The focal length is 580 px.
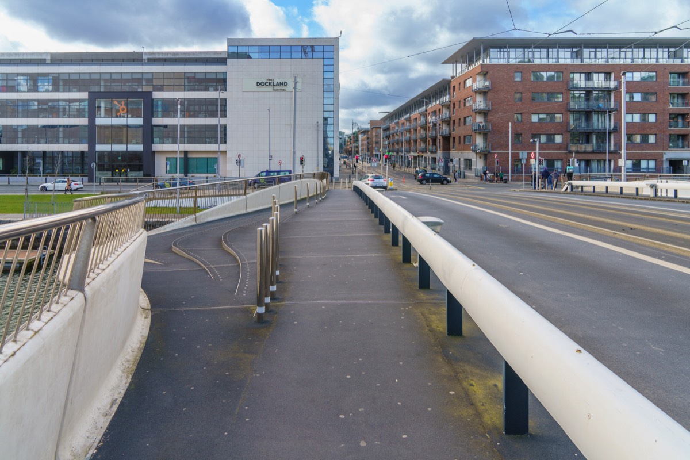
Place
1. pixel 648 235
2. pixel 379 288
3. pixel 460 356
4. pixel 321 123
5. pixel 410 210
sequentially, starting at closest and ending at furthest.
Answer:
pixel 460 356 < pixel 379 288 < pixel 648 235 < pixel 410 210 < pixel 321 123

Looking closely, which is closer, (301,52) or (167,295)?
(167,295)

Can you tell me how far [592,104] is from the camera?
7681 cm

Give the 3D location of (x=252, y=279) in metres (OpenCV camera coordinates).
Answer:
(-1.32, 0.71, 8.27)

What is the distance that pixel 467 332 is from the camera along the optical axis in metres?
5.53

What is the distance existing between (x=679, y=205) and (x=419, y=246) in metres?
16.1

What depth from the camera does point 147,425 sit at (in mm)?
3797

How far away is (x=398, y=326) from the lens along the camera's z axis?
5691 mm

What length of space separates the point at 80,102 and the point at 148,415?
80664 millimetres

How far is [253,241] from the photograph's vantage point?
12.2 metres

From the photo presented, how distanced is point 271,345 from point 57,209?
26.3 m

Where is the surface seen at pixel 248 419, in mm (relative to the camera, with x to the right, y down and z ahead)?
(-637, 1245, 3809)

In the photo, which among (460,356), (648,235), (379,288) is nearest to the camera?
(460,356)

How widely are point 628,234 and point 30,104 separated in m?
80.9

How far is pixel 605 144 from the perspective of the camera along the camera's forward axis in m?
77.4

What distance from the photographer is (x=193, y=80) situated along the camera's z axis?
2963 inches

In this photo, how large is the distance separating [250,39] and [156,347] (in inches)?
2967

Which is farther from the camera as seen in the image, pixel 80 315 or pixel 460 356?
pixel 460 356

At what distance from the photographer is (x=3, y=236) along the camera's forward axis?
2562 mm

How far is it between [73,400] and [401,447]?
1.97m

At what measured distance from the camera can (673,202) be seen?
2103 cm

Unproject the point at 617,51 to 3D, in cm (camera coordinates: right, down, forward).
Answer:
(3545, -2320, 7531)
